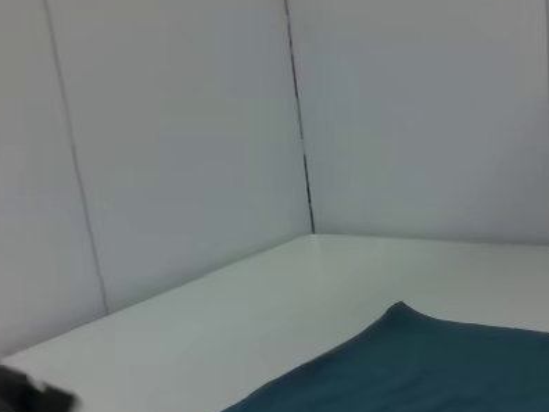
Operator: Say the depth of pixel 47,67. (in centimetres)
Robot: That's 98.0cm.
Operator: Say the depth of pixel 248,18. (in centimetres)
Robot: That's 120.9cm.
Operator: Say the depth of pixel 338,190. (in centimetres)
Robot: That's 127.2cm.
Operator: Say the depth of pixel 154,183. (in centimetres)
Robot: That's 109.9cm.
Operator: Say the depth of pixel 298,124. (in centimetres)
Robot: That's 129.2cm.
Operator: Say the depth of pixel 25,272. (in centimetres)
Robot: That's 96.7cm.
